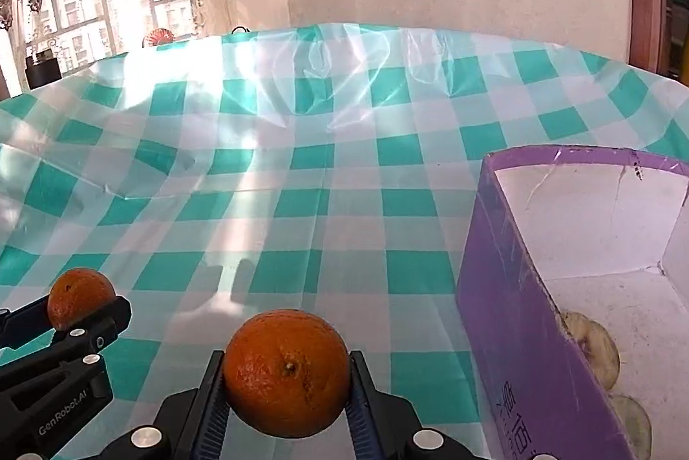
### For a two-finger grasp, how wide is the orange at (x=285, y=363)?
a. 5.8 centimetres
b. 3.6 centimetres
b. 3.6 centimetres

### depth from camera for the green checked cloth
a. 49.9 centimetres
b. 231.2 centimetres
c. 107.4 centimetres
a. 49.9 centimetres

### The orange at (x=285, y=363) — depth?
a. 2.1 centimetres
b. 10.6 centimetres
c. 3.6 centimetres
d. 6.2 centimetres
b. 10.6 centimetres

